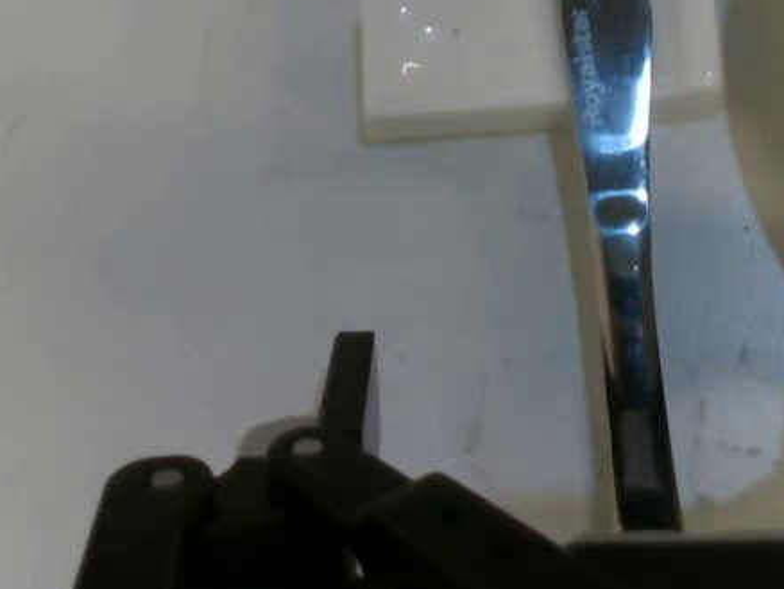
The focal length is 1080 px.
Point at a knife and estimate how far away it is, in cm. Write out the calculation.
Location: (605, 11)
Edge pixels: (578, 139), (648, 132)
Apparent size = √((648 - 578)² + (139 - 132)²) = 70 px
Actual size ≈ 1.4 cm
Distance from the camera = focal length · actual size / apparent size = 1080 · 1.4 / 70 = 21.6 cm
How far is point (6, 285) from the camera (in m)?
0.253
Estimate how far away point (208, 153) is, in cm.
25.2
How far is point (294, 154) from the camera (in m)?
0.249
